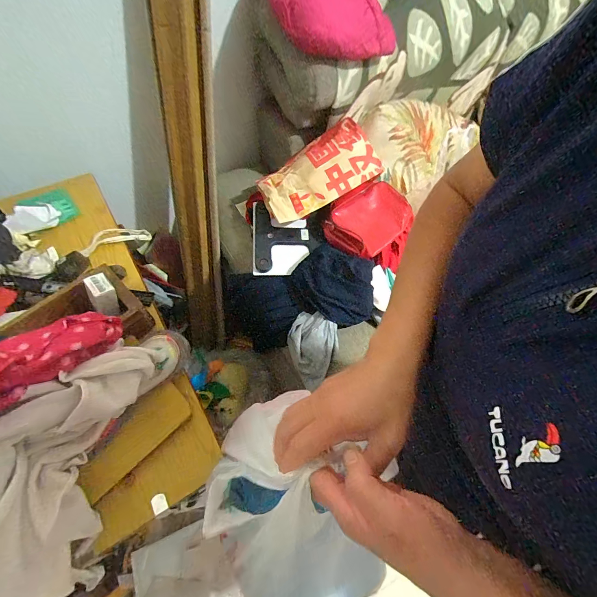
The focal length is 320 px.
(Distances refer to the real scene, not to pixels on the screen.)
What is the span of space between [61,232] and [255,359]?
71.6cm

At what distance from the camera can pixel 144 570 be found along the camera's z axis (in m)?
0.62

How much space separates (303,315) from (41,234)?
0.61 m

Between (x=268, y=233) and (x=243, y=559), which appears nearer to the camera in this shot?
(x=243, y=559)

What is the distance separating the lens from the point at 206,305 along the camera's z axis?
1.25 metres

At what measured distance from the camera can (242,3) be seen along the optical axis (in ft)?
2.58

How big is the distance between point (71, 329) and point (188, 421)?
8.47 inches

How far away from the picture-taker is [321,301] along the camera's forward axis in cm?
79.2

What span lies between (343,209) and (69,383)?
29.18 inches

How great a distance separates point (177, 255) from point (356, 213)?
0.67 m

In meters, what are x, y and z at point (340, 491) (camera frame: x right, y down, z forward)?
(0.032, 0.147, 0.242)

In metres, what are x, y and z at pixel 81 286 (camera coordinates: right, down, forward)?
(-0.366, -0.020, 0.537)

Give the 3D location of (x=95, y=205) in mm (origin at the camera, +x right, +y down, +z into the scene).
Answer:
(-488, -223, 764)

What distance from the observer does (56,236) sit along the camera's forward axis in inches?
28.10

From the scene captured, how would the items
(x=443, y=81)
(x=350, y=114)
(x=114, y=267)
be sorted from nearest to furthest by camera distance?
(x=114, y=267) < (x=350, y=114) < (x=443, y=81)

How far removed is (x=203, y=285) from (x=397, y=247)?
72.5cm

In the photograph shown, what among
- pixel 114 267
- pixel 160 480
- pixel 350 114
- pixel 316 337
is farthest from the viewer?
pixel 350 114

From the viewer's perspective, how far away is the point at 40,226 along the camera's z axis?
69.1 centimetres

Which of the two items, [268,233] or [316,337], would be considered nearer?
[316,337]

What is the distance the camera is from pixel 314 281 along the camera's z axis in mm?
808

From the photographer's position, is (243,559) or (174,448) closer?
(243,559)

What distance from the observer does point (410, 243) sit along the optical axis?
348 mm

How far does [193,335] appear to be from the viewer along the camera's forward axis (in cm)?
122.7
